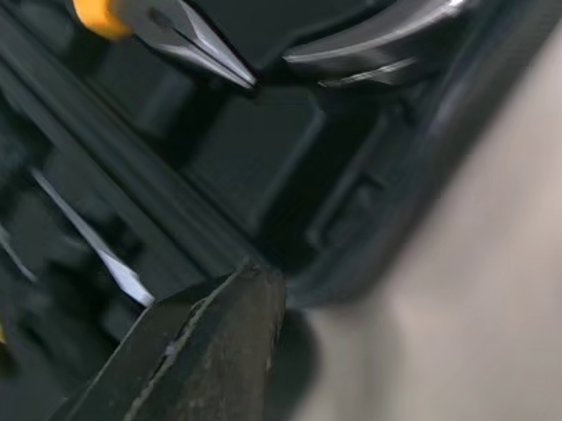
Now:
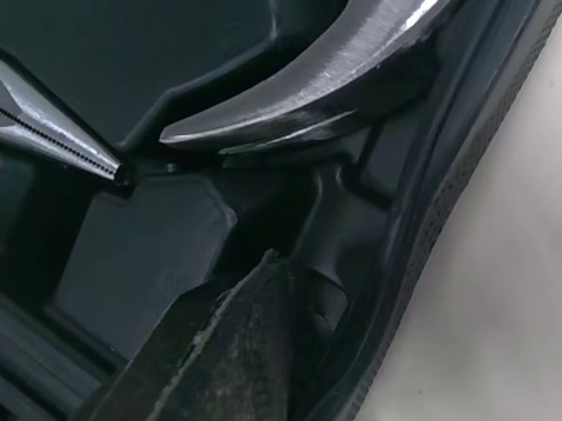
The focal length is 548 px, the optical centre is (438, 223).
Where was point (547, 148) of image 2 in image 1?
[550, 111]
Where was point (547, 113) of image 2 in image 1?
[553, 86]
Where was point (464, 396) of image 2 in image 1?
[458, 296]
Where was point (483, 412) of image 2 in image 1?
[471, 309]
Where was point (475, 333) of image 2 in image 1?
[474, 247]
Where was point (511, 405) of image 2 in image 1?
[493, 306]
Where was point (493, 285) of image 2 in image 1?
[494, 211]
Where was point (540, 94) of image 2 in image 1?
[550, 71]
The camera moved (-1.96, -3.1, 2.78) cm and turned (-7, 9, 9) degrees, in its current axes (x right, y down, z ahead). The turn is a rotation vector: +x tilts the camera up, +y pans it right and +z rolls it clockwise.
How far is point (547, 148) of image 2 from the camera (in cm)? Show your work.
Match in image 1: (550, 111)
Lens distortion: small
Without the rotation = (550, 111) rotated by (7, -9, -9) degrees = (441, 32)
Disparity in y = 32 - 148 = -116 px
Pixels from centre = 32 - 223 = -191 px
Depth = (focal length * move down - pixels from centre * move ahead) / disparity = (548 * (-3.1) - (-191) * 2.78) / (-116) = (-1698.8 - (-530.98)) / (-116) = -1167.82 / (-116) = 10.1 cm
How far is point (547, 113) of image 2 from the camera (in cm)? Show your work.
Match in image 1: (553, 86)
Lens distortion: small
Without the rotation = (553, 86) rotated by (7, -9, -9) degrees = (440, 5)
Disparity in y = 5 - 113 = -108 px
Pixels from centre = 5 - 223 = -218 px
Depth = (focal length * move down - pixels from centre * move ahead) / disparity = (548 * (-3.1) - (-218) * 2.78) / (-108) = (-1698.8 - (-606.04)) / (-108) = -1092.76 / (-108) = 10.1 cm
